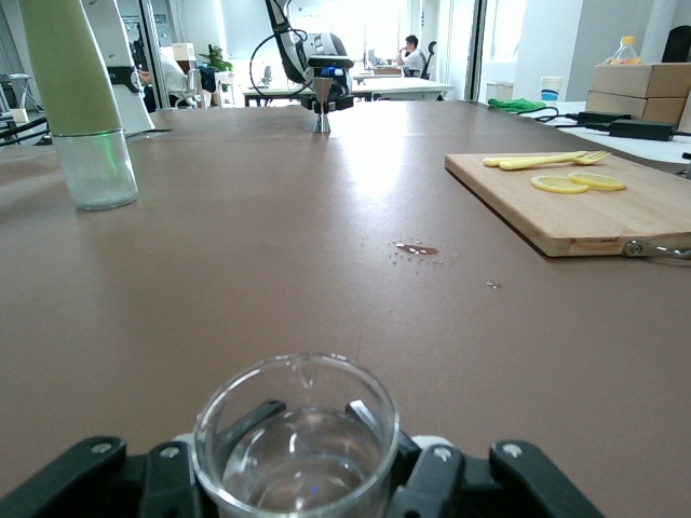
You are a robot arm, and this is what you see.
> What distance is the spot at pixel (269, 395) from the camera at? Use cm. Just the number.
15.6
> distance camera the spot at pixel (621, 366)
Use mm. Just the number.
214
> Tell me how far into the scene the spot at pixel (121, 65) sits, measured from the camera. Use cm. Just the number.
90.8
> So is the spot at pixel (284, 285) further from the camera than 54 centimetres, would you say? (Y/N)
N
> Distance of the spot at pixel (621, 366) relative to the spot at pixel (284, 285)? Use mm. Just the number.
211
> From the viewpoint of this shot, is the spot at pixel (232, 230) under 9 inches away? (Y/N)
N
